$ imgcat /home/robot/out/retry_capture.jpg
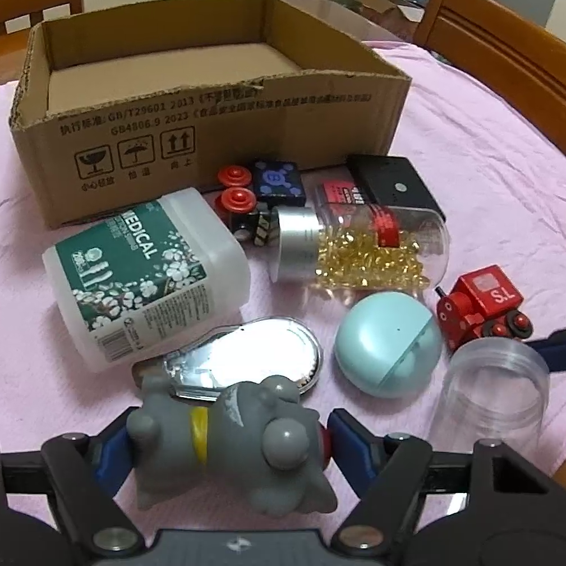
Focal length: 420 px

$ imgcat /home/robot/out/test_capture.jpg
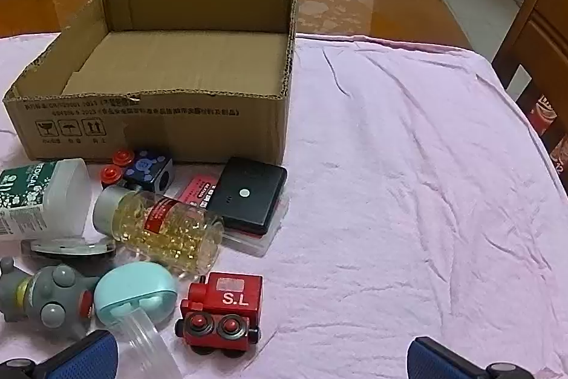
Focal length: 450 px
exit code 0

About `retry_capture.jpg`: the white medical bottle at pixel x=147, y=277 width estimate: 8.1 cm
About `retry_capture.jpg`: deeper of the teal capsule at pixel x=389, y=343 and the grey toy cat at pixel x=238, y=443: The teal capsule
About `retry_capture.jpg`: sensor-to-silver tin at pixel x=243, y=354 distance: 18.7 cm
